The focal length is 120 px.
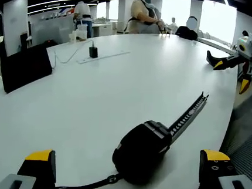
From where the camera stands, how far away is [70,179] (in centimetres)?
15.1

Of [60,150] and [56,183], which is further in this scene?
[60,150]

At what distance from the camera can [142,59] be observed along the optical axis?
605 millimetres

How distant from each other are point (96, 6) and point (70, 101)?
7.301 m

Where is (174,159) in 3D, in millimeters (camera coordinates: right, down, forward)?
(87, 119, 193)

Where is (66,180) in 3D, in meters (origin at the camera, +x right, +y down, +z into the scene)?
(-0.099, 0.138, 0.148)

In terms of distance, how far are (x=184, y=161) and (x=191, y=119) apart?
11.0cm

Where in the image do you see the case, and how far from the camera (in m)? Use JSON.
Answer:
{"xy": [142, 150], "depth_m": 0.127}

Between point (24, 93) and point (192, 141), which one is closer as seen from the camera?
point (192, 141)

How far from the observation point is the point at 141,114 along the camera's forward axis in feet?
0.949

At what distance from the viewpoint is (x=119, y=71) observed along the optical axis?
0.479 m

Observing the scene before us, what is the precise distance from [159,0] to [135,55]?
21.422 feet

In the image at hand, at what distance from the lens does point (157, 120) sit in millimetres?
274

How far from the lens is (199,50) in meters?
1.005

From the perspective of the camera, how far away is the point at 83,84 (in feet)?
1.278

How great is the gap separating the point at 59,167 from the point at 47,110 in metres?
0.164

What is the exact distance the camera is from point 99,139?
0.741 ft

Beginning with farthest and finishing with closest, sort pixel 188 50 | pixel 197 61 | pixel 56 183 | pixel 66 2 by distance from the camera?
1. pixel 66 2
2. pixel 188 50
3. pixel 197 61
4. pixel 56 183
